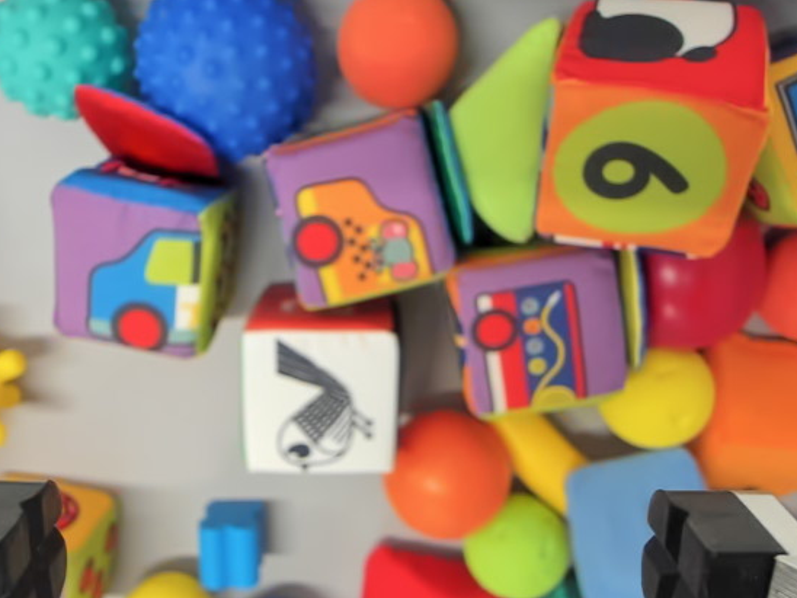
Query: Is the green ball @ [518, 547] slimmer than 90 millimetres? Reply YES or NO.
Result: YES.
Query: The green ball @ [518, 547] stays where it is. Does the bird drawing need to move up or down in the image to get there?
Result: Down.
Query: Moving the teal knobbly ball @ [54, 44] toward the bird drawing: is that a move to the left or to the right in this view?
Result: Right.
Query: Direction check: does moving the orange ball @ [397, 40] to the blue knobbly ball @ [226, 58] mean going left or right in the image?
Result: Left.
